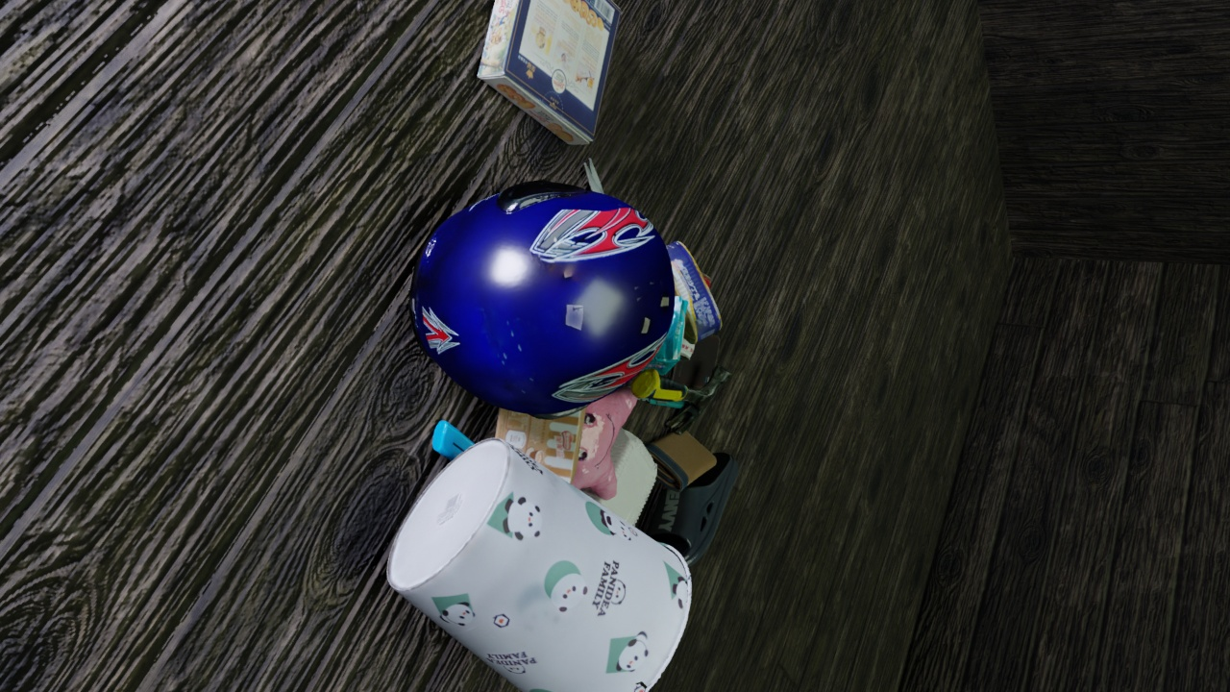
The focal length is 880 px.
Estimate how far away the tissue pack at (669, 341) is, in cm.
124.9
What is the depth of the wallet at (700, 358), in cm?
143.0
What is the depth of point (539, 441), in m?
0.998
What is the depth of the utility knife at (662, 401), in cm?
136.4
